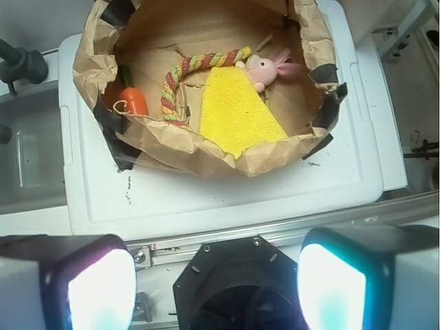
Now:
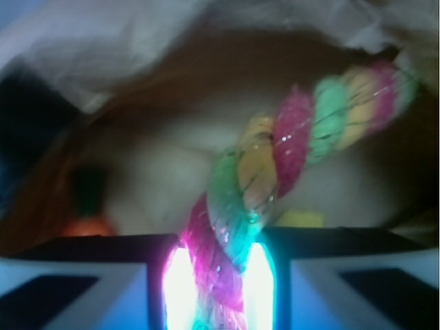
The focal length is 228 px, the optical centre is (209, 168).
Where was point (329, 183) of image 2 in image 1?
[229, 42]
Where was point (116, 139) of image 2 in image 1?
[133, 56]
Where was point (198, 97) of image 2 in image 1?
[164, 25]
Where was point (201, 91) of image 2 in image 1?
[165, 21]
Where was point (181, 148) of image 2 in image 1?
[163, 49]
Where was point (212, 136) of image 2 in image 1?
[175, 40]
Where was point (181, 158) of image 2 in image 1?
[165, 53]
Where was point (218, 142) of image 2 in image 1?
[178, 42]
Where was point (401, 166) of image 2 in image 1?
[255, 26]
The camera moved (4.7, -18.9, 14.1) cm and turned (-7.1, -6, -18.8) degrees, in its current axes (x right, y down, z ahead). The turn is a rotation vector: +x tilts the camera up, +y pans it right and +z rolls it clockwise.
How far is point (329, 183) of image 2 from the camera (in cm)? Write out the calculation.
In image 1: (229, 42)
Lens distortion: small
Without the rotation = (229, 42) rotated by (7.1, 6, 18.8) degrees = (305, 18)
Shift in y = 18 − 183 = -165 px
Pixels from centre = 18 − 168 = -150 px
Depth = (focal length × move down − pixels from centre × move ahead) / shift = (228 × (-18.9) − (-150) × 14.1) / (-165) = (-4309.2 − (-2115)) / (-165) = -2194.2 / (-165) = 13.3 cm
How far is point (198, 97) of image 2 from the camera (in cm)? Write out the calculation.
In image 1: (164, 25)
Lens distortion: too large to triangulate
Estimated depth ≈ 12.7 cm
